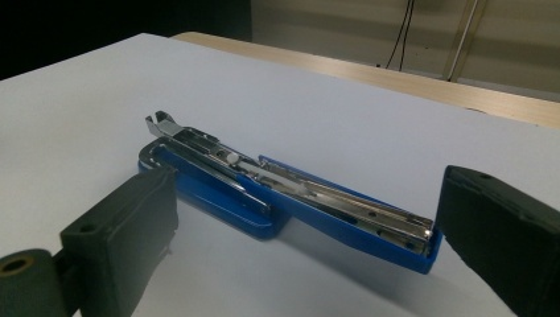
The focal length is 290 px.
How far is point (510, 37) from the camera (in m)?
1.089
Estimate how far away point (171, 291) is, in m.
0.156
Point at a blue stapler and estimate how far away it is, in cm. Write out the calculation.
Position in the image: (254, 192)
Edges: (271, 237), (298, 169)
Apparent span = sqrt((298 - 271)^2 + (237 - 169)^2) = 73 px
Real span: about 4.4 cm
Distance = focal length * real span / apparent span = 290 * 4.4 / 73 = 17.5 cm
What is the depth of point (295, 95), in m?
0.314
